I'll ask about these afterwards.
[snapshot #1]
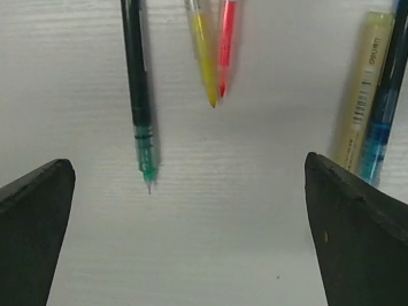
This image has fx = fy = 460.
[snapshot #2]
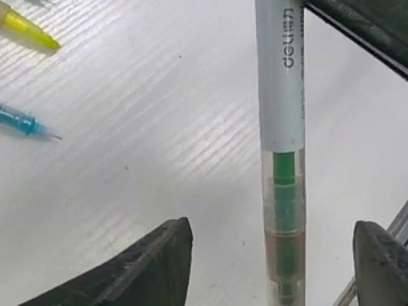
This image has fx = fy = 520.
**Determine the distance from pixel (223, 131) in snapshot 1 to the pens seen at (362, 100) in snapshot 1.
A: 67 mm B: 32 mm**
A

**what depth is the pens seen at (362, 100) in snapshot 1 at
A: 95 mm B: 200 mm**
B

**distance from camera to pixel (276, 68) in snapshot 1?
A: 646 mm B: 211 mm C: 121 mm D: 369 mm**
B

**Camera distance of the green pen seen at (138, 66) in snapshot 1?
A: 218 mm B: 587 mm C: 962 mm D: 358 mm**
A

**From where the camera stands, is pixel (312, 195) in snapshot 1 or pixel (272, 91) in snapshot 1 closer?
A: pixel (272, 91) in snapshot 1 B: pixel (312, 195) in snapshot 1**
B

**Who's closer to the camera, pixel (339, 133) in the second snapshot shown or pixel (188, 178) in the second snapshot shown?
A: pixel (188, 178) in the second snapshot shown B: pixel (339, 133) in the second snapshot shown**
A

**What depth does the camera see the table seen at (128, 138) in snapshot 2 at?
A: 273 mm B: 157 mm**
A

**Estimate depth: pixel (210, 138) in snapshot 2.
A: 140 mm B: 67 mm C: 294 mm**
C

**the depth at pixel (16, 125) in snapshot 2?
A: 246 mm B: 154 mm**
A

